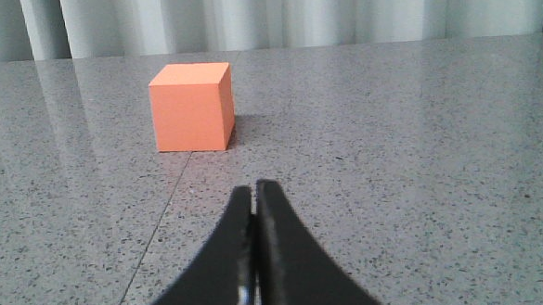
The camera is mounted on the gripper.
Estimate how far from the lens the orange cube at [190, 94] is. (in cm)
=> 37.9 cm
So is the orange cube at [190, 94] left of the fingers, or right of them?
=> Left
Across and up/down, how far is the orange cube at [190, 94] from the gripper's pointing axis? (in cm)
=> Left: 5.3 cm and down: 6.4 cm
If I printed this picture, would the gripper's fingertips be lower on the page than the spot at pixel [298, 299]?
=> No
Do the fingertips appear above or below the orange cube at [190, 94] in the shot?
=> Below
